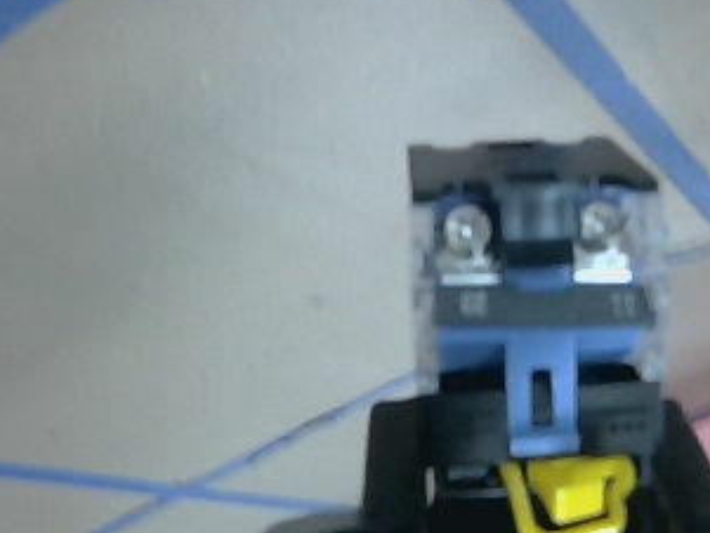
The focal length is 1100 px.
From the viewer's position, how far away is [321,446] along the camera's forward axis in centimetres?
45.2

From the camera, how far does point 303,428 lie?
16.81 inches

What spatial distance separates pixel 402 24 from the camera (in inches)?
8.79

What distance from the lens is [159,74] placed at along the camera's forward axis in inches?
8.61

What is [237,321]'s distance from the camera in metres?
0.328

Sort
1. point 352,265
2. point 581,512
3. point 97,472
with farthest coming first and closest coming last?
1. point 97,472
2. point 352,265
3. point 581,512

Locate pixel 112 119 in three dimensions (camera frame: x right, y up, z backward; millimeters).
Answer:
(-49, 30, -228)

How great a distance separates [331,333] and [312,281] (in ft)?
0.127

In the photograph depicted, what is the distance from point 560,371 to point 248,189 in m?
0.143

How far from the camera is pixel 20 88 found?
21.2 centimetres

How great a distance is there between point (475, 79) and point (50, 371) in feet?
0.507

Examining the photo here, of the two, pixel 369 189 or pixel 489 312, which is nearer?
pixel 489 312

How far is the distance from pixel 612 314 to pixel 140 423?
0.882ft

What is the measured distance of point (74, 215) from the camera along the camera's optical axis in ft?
0.841

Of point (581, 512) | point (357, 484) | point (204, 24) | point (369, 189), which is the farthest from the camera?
point (357, 484)

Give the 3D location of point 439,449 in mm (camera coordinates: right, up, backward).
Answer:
(11, -23, -140)

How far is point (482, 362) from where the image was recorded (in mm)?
140

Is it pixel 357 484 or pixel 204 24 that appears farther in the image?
pixel 357 484

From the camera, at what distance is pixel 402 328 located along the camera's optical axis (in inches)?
14.42

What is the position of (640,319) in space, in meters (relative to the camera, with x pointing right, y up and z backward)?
(0.035, -0.007, -0.134)

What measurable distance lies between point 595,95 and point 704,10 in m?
0.034

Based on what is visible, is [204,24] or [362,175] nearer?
[204,24]

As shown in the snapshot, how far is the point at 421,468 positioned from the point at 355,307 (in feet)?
0.660
